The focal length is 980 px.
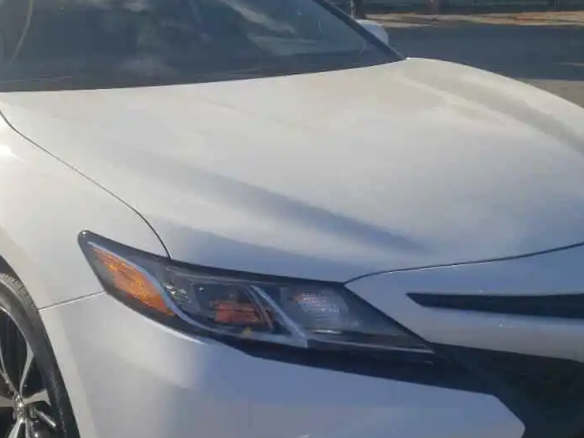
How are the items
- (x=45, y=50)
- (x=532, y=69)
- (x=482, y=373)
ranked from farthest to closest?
1. (x=532, y=69)
2. (x=45, y=50)
3. (x=482, y=373)

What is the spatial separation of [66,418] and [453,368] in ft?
2.83

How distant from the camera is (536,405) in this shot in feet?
6.28

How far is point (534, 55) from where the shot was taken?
15514 mm

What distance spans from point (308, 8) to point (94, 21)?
0.97 m

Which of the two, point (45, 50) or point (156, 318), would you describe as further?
point (45, 50)

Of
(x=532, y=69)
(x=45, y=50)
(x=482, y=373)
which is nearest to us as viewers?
(x=482, y=373)

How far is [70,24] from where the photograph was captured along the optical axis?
317 cm

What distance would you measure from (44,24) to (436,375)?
1.88 m

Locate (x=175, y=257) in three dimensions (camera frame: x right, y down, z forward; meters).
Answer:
(-0.24, 0.08, 1.96)

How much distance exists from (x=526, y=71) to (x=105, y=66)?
431 inches

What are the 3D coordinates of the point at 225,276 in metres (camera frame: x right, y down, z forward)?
(-0.13, 0.11, 1.93)

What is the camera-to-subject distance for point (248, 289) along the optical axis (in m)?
1.92

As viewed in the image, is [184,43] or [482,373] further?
[184,43]

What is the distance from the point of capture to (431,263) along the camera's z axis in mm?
1951

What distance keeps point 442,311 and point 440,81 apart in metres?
1.57

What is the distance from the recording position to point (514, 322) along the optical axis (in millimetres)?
1915

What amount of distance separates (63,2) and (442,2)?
27493mm

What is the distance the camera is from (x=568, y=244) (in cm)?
207

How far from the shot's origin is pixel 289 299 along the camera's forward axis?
1913mm

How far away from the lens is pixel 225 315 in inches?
75.1

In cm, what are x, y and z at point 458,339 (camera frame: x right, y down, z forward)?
(32, 23, 188)

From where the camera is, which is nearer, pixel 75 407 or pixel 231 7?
pixel 75 407
